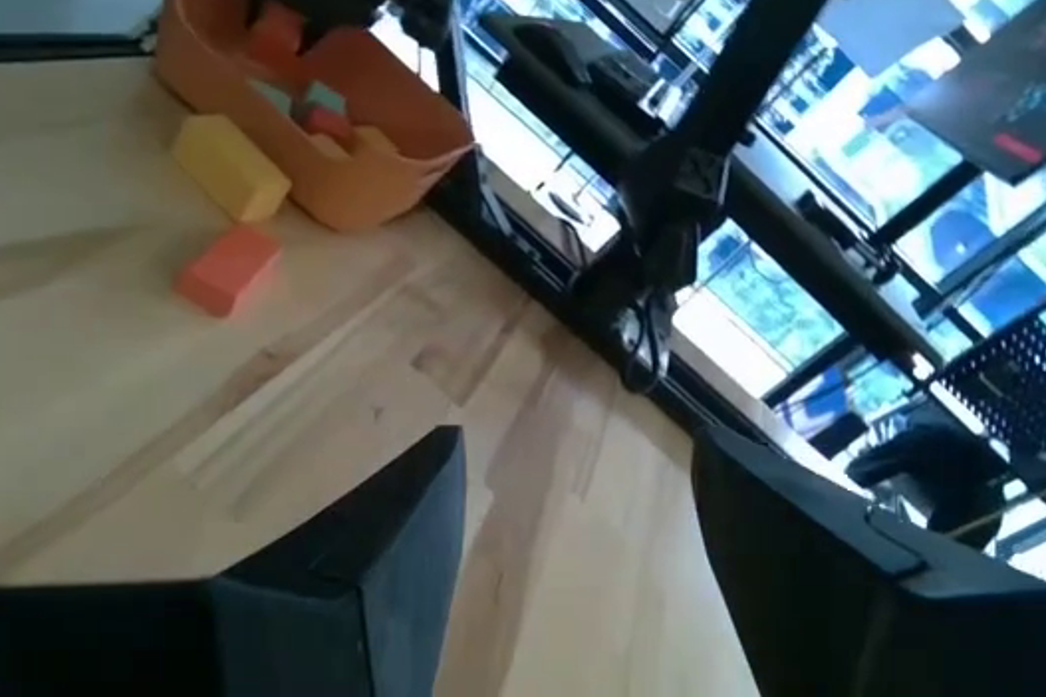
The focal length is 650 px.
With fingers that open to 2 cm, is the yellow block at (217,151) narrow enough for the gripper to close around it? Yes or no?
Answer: No
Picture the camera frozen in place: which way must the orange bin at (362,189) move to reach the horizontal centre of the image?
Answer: Right
